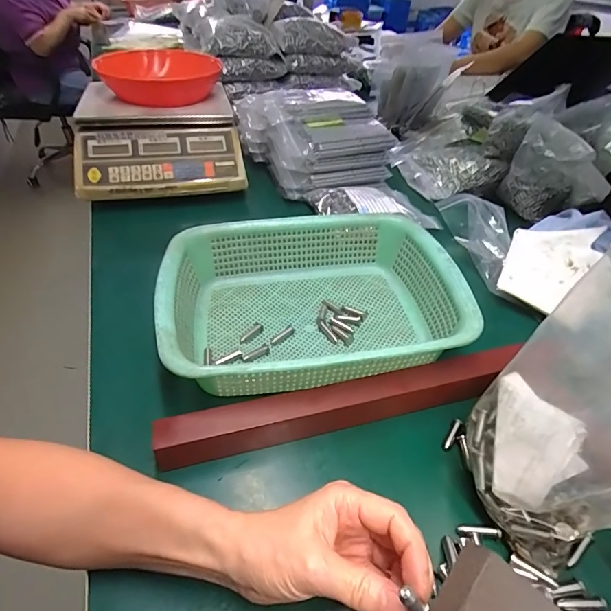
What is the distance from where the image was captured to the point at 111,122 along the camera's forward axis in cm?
59.7

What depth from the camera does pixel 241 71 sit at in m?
0.871

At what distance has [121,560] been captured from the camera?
0.821ft

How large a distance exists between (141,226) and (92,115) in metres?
0.191

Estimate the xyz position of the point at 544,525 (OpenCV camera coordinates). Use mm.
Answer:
(166, 153, 274)

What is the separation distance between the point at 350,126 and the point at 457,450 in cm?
52.4

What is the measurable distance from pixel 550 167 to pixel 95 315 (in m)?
0.687

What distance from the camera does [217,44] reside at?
821mm

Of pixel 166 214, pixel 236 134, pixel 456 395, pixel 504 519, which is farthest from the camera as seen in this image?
pixel 236 134

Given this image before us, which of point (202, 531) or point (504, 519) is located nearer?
point (202, 531)

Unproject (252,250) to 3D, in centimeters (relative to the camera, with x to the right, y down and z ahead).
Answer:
(-6.5, -6.6, 48.0)

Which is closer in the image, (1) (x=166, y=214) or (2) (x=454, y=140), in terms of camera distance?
(1) (x=166, y=214)

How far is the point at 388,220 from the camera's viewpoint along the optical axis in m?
0.480

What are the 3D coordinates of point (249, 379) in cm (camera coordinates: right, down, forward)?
(-4.9, 6.5, 34.5)

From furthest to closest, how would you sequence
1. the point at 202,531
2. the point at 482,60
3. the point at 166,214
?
the point at 482,60, the point at 166,214, the point at 202,531

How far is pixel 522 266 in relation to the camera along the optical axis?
481mm

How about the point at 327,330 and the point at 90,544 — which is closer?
the point at 90,544

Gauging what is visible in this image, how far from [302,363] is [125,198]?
44.5 centimetres

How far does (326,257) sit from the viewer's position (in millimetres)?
508

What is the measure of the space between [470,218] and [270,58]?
0.613m

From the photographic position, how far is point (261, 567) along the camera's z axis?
0.692ft

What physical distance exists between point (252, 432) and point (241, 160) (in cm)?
51.7

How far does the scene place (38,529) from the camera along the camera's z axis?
248 mm
